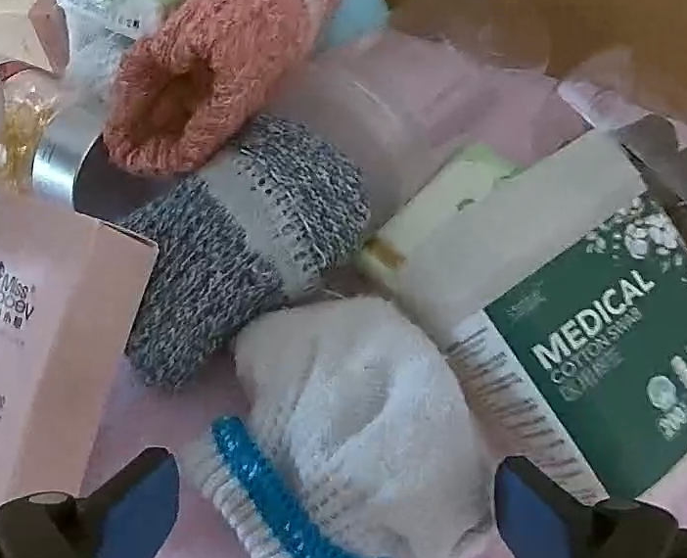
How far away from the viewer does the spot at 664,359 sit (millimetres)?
The depth is 153 millimetres.
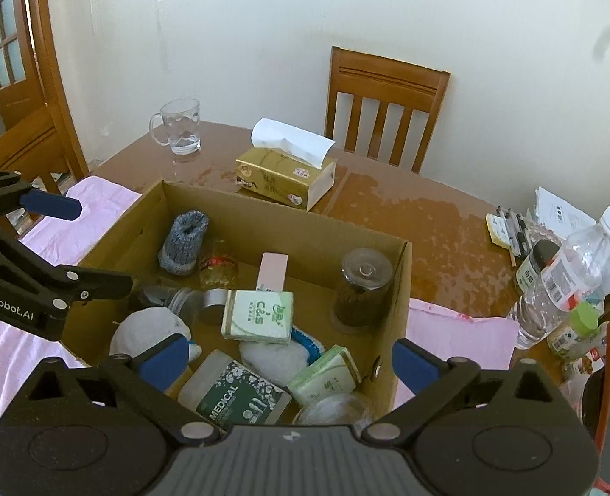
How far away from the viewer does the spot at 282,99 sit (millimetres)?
The depth is 1120 millimetres.
